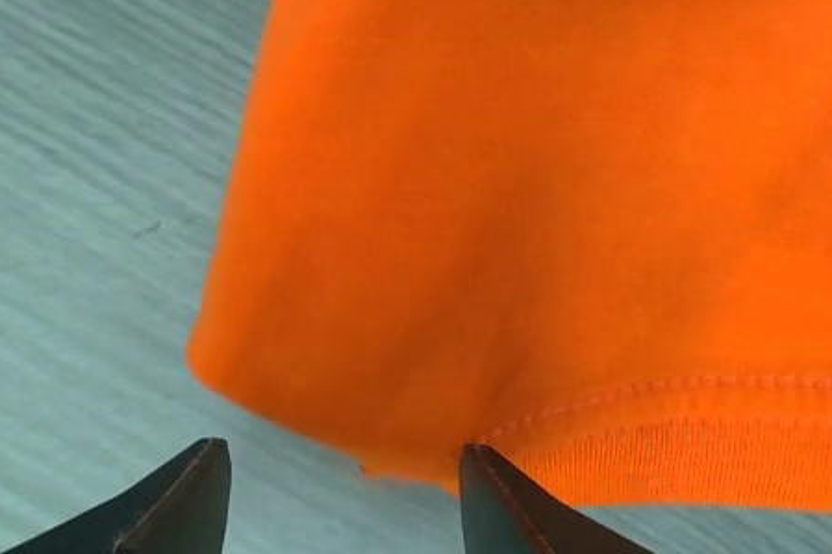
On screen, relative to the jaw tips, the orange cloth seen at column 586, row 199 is higher.
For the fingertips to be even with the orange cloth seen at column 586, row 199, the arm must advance 1.2 inches.
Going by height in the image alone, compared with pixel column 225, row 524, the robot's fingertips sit higher.
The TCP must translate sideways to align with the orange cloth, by 1.8 inches to the right.
